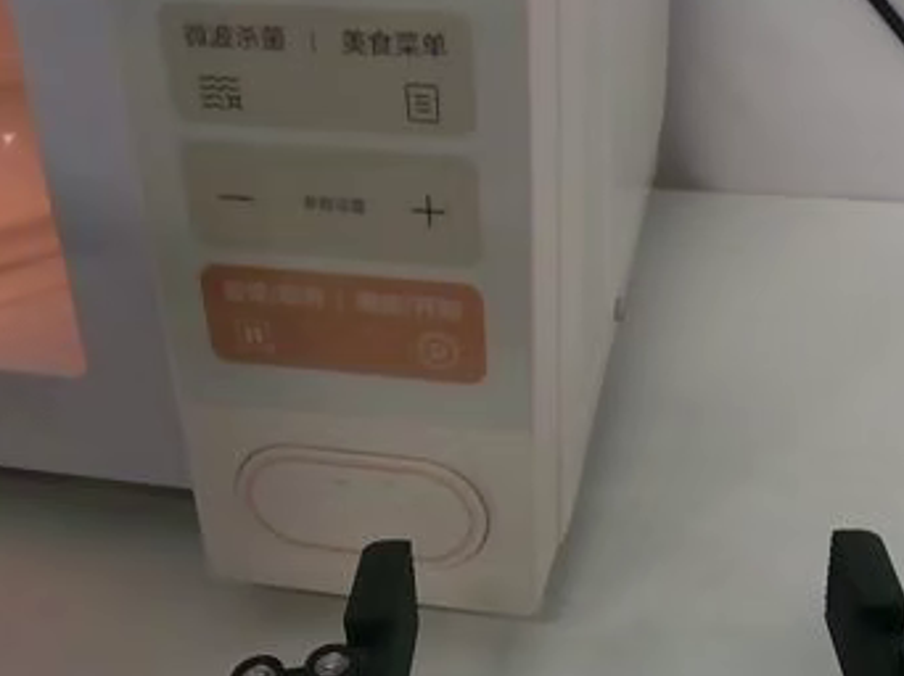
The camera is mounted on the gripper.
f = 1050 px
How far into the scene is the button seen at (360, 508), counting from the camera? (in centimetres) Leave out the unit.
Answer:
23.0
